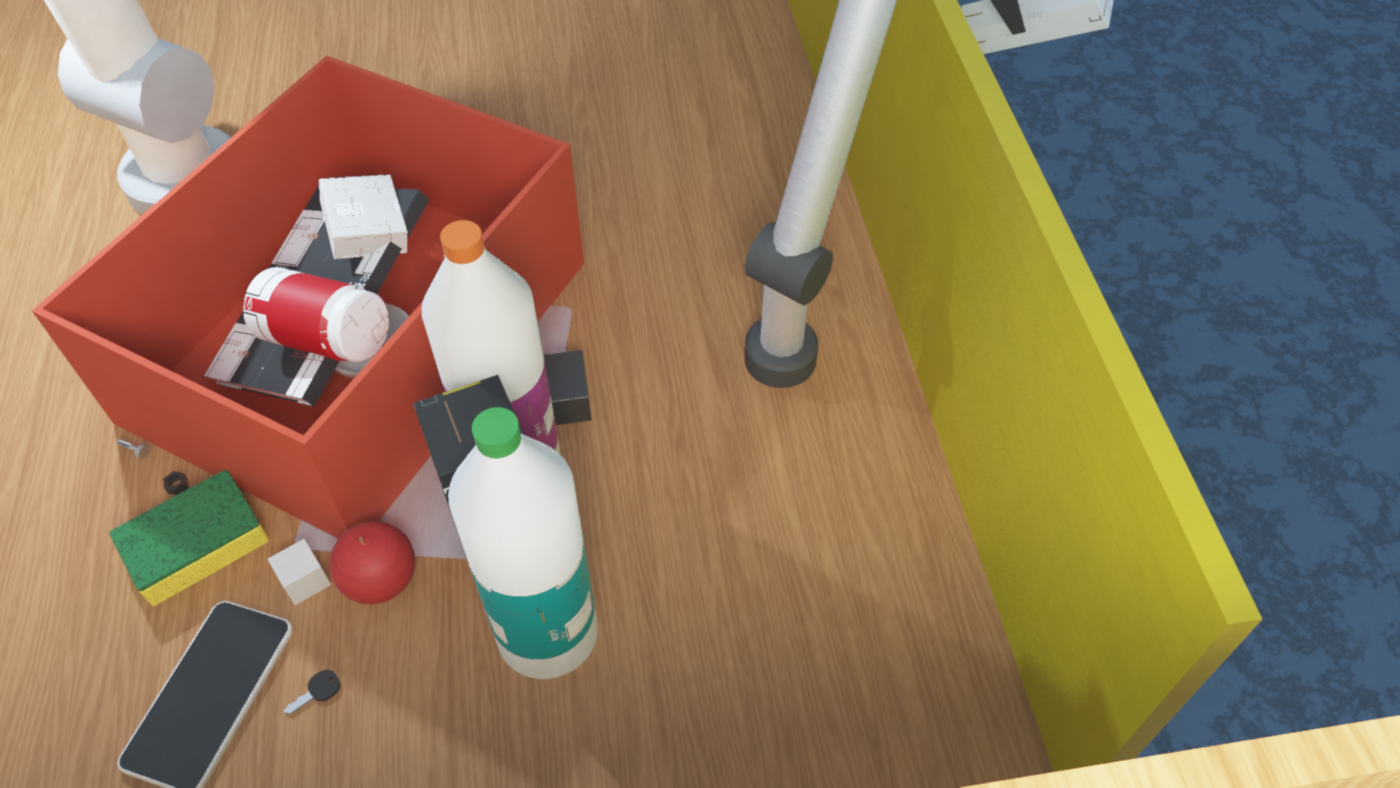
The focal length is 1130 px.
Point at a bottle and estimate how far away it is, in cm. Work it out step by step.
Location: (525, 547)
Opposite edges: (468, 561), (580, 523)
Size in pixels = √((580 - 468)² + (561 - 523)²) = 118 px
Physical size ≈ 8.3 cm
Distance = focal length · physical size / size in pixels = 1130 · 8.3 / 118 = 79.5 cm
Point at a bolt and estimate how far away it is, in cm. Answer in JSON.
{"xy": [138, 449], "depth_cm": 108.3}
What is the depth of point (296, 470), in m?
0.953
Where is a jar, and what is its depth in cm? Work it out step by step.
Location: (316, 315)
Opposite edges: (306, 351), (325, 279)
Size in pixels = √((325 - 306)² + (351 - 279)²) = 74 px
Physical size ≈ 6.7 cm
Distance = focal length · physical size / size in pixels = 1130 · 6.7 / 74 = 102.3 cm
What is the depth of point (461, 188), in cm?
124.0
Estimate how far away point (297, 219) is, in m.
1.239
